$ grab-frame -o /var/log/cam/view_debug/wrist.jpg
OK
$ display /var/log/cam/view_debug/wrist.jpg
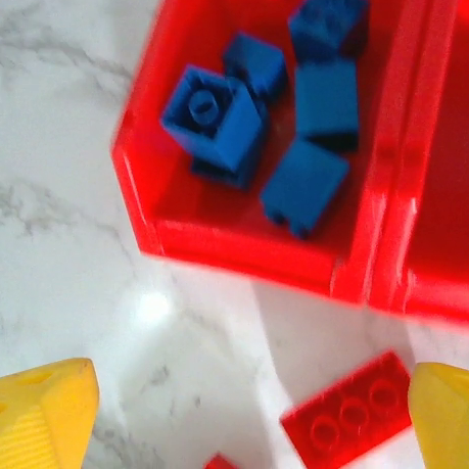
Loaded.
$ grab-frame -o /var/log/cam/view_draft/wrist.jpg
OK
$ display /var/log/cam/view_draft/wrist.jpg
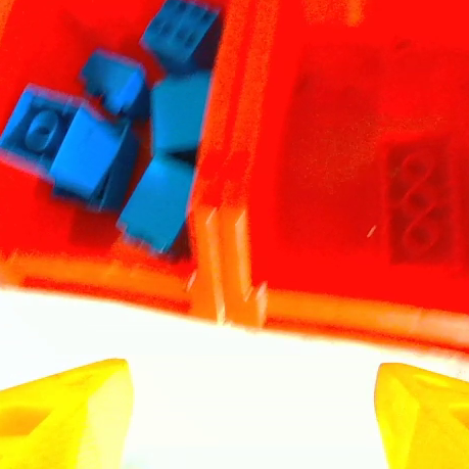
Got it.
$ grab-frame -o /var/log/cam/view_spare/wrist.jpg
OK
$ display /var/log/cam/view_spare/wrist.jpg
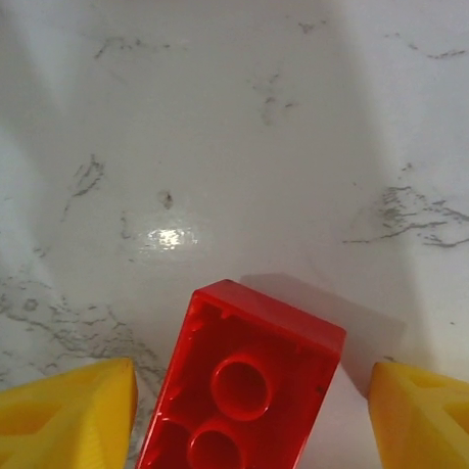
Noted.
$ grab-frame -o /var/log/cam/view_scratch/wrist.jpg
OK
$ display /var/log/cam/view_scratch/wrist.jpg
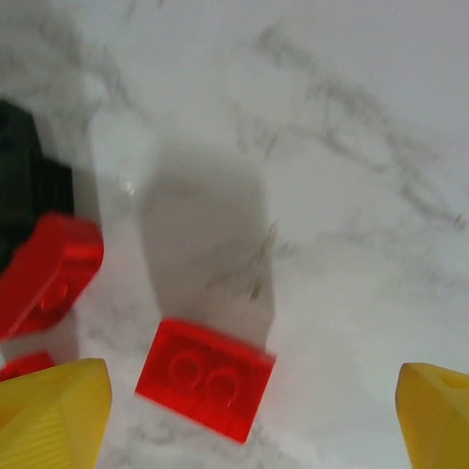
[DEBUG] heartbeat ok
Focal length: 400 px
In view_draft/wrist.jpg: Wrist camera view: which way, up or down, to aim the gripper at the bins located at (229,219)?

Up, toward the bins located at (229,219).

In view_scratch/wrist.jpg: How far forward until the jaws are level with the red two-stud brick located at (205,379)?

Something like 1.9 in.

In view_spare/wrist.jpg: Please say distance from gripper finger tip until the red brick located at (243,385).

About 0.5 in from the red brick located at (243,385).

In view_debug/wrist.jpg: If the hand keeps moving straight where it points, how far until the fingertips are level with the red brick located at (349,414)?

Roughly 2.5 in.

